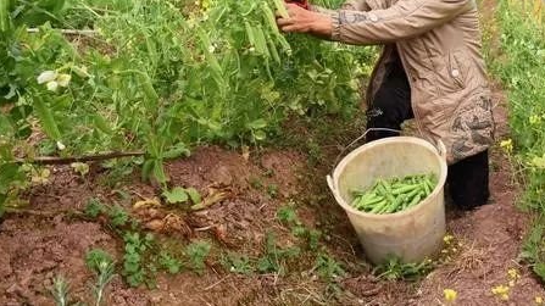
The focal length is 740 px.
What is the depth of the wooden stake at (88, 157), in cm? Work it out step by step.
Edge pixels: (18, 163), (144, 153)
Physical size ~ 37.9 cm
Size in the image = sqrt((144 - 18)**2 + (163 - 153)**2) = 126 px
Distance = focal length * physical size / size in the image = 740 * 37.9 / 126 = 222.6 cm
